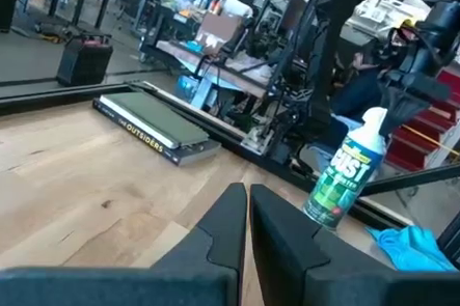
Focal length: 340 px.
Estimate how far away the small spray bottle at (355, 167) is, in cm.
54.6
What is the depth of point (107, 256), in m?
0.323
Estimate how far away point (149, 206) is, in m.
0.425
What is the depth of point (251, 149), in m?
0.714
